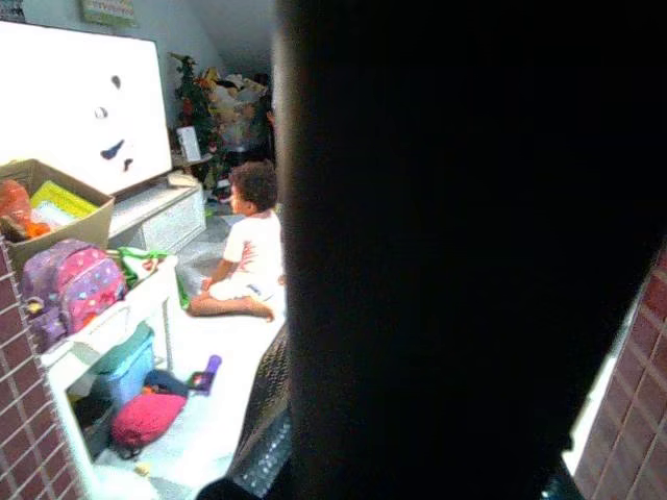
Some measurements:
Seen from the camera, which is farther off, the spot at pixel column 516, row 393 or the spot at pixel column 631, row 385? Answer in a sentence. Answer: Checking the spot at pixel column 516, row 393 against the spot at pixel column 631, row 385, the farther from the camera turns out to be the spot at pixel column 631, row 385.
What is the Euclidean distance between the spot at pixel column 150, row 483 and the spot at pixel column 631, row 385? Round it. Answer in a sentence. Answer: The distance of the spot at pixel column 150, row 483 from the spot at pixel column 631, row 385 is about 38 inches.
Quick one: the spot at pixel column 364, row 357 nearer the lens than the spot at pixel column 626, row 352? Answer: yes
